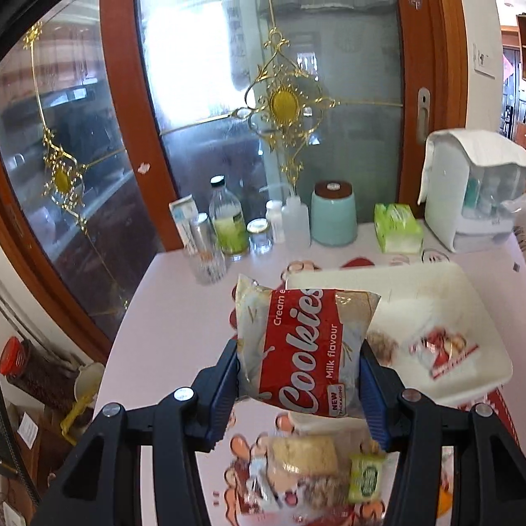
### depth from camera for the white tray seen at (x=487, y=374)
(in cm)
30 cm

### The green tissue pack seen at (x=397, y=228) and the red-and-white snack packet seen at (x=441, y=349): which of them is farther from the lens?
the green tissue pack

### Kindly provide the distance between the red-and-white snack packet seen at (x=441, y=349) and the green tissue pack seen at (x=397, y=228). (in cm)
30 cm

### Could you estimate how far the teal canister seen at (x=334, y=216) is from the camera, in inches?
22 in

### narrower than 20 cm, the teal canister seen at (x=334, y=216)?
yes

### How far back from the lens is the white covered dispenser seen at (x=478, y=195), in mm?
469 mm

